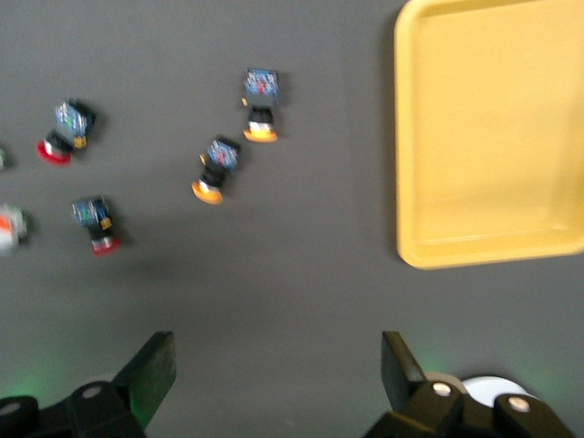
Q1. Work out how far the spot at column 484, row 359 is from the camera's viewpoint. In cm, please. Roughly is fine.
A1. About 60 cm

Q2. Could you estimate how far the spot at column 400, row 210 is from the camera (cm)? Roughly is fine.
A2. About 45 cm

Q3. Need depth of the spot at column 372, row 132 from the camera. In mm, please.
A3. About 439 mm

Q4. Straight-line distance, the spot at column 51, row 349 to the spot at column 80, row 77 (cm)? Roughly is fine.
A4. About 49 cm

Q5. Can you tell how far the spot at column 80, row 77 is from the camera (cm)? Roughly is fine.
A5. About 42 cm

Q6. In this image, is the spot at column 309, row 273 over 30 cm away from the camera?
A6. Yes

